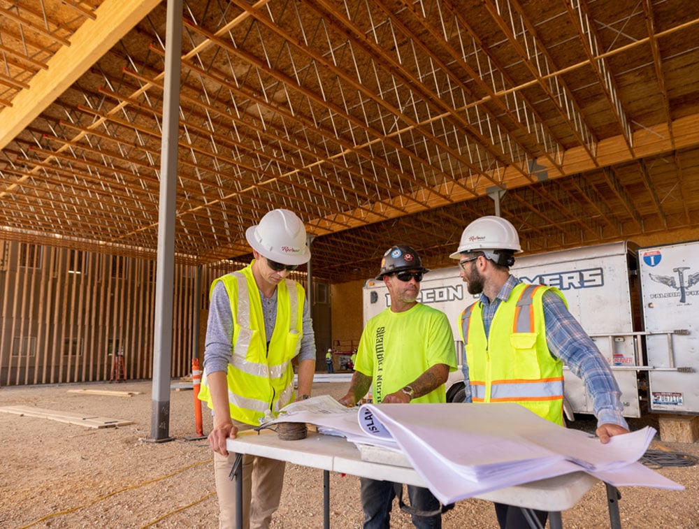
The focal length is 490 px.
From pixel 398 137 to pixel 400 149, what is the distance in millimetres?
749

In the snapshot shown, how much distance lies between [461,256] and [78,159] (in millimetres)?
13885

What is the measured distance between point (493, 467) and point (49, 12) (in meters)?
11.1

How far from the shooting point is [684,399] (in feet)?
22.1

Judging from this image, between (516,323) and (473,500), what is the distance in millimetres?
3089

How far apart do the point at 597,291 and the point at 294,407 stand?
22.3 feet

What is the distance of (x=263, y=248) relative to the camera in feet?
8.23

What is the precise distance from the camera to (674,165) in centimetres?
1508

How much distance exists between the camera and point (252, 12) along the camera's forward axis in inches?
305

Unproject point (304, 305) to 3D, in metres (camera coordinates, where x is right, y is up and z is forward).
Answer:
(-0.27, -0.25, 2.94)

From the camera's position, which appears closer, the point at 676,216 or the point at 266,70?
the point at 266,70

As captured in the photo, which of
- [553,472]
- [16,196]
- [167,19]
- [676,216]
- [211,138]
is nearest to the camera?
[553,472]

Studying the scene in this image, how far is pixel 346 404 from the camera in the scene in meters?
2.85

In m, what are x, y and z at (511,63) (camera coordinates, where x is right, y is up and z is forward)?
(3.38, 4.20, 10.19)

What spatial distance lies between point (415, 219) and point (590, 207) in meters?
6.88

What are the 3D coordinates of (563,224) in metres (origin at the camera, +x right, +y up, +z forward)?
(9.17, 1.70, 20.84)

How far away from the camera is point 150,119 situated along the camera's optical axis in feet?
40.5

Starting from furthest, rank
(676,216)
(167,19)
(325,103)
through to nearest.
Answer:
(676,216) → (325,103) → (167,19)

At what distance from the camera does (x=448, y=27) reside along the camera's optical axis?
9227 mm

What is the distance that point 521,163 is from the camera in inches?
560

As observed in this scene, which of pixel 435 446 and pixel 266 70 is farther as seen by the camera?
pixel 266 70

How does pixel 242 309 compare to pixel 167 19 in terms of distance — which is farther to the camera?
pixel 167 19

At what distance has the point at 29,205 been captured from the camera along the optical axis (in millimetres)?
17062
